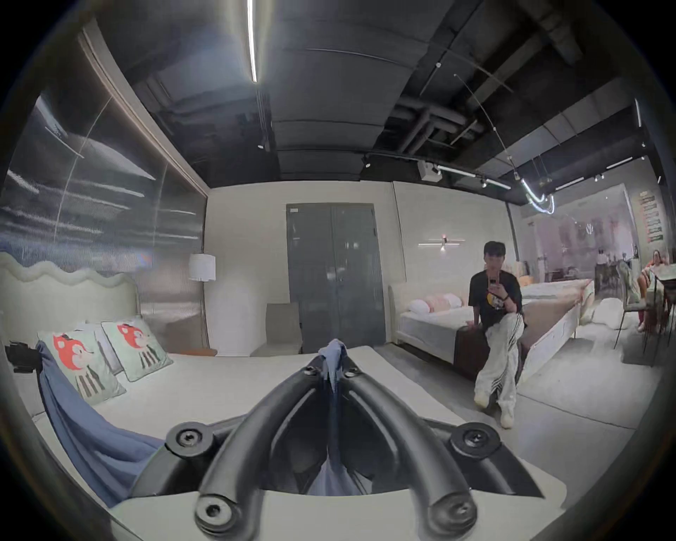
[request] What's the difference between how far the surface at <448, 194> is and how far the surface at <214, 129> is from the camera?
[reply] Just about 1.13 m.
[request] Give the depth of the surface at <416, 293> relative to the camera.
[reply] It's about 2.95 m away.
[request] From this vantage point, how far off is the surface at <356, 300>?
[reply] 3.04 m.
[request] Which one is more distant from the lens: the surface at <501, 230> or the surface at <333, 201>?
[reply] The surface at <501, 230> is further.
